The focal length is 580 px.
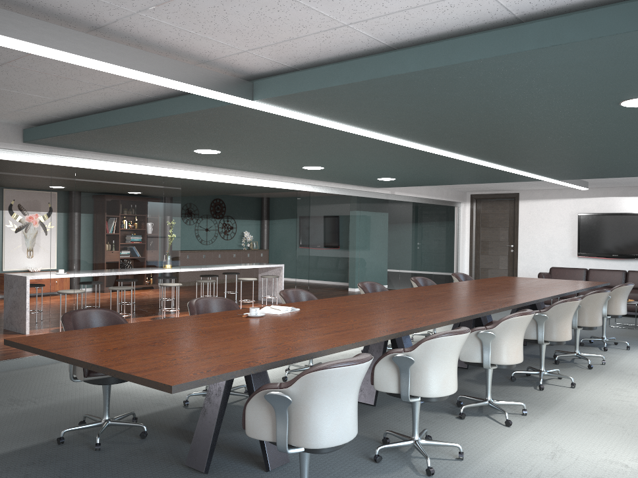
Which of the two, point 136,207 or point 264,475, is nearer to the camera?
point 264,475

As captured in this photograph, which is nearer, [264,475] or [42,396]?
[264,475]

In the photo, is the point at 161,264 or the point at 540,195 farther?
the point at 540,195

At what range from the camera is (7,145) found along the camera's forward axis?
16.8 feet

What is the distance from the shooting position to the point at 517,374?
5.36 meters

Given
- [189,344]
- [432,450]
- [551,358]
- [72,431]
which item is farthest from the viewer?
[551,358]

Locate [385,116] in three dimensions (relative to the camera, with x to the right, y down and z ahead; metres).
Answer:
(0.43, -0.79, 3.77)

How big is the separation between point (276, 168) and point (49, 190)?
253 cm

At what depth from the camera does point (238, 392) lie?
4265mm

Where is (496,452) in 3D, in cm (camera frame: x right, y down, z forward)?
(104, 125, 341)

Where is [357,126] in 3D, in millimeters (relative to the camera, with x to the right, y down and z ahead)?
(274, -799, 4157)

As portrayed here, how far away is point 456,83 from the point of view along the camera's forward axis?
115 inches

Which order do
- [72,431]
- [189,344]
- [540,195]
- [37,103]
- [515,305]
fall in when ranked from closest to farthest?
[189,344]
[72,431]
[37,103]
[515,305]
[540,195]

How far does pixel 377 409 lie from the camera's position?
4.21 m

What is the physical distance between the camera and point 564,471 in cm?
315

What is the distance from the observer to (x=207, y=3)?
237 centimetres

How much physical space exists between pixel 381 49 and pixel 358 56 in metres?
0.16

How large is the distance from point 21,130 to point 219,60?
2.96m

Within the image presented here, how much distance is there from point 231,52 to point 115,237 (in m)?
3.60

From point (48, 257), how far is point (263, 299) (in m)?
5.63

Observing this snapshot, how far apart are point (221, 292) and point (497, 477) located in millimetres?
9781

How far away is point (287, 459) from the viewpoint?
3179 mm

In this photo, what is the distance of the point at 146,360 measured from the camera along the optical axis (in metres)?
2.53
